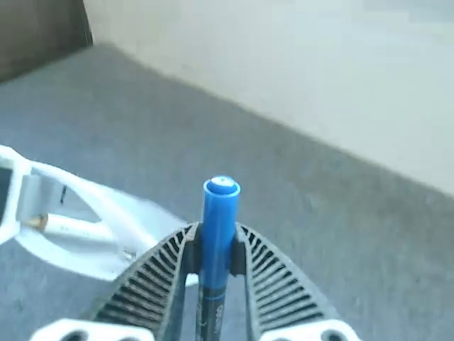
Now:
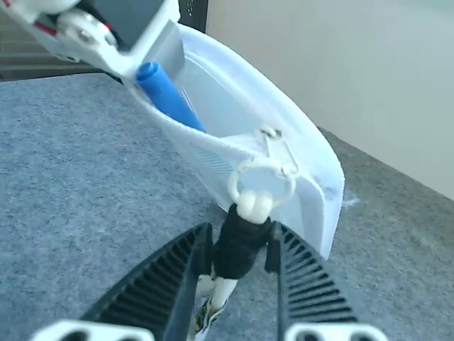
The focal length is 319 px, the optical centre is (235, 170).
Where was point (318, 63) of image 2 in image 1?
[206, 47]
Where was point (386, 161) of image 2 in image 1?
[285, 128]
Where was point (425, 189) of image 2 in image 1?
[318, 147]
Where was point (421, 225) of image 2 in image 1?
[313, 187]
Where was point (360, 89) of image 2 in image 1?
[248, 69]
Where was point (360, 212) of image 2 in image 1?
[264, 191]
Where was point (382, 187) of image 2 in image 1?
[282, 158]
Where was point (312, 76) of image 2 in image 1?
[205, 59]
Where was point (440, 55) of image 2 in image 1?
[304, 34]
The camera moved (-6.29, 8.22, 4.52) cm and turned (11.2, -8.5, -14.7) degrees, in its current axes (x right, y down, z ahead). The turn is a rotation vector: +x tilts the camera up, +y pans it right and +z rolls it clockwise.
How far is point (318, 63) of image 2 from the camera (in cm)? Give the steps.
Match in image 1: (206, 47)
Lens distortion: small
Without the rotation = (206, 47) rotated by (-11.2, 8.5, 14.7) degrees = (276, 116)
Parallax in y = 116 - 63 = 53 px
Pixels from centre = 116 - 170 = -54 px
Depth = (focal length × move down - pixels from centre × move ahead) / parallax = (319 × 8.22 - (-54) × 4.52) / 53 = (2622.18 - (-244.08)) / 53 = 2866.26 / 53 = 54.1 cm
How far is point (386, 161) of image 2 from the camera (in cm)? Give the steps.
Match in image 1: (285, 128)
Lens distortion: small
Without the rotation = (285, 128) rotated by (-11.2, 8.5, 14.7) degrees = (336, 210)
Parallax in x = 336 - 386 = -50 px
Pixels from centre = 336 - 235 = 101 px
Depth = (focal length × move right - pixels from centre × move ahead) / parallax = (319 × (-6.29) - 101 × 4.52) / (-50) = (-2006.51 - 456.52) / (-50) = -2463.03 / (-50) = 49.3 cm
